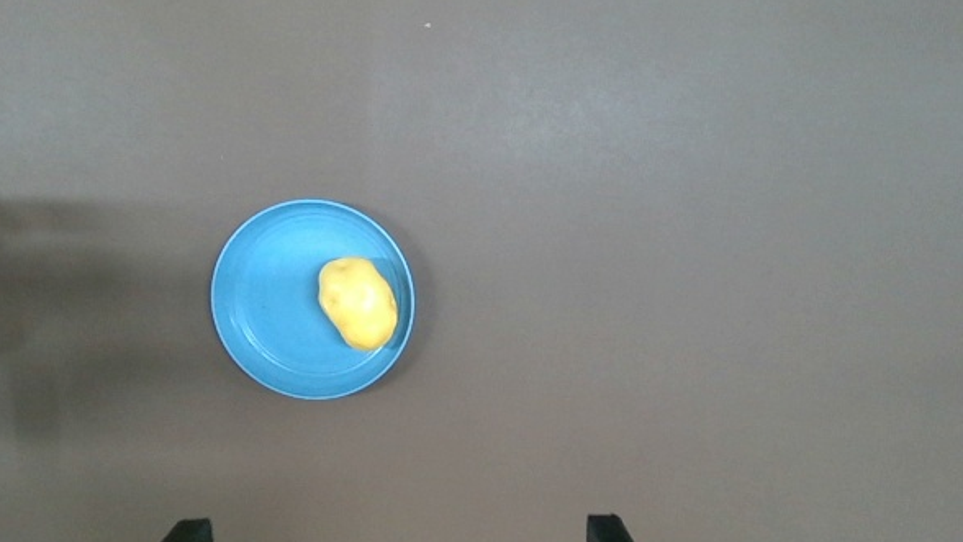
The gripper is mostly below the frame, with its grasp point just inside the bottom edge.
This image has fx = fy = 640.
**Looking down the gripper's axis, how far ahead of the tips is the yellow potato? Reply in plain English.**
Looking down the gripper's axis, the fingertips are behind the yellow potato by 16.9 inches.

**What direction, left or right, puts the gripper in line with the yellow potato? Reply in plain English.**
Compared with the jaws, the yellow potato is off to the left.

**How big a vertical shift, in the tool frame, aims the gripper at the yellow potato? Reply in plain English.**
Looking through the wrist camera, the vertical separation between the gripper's forward line and the yellow potato is 0.3 inches up.

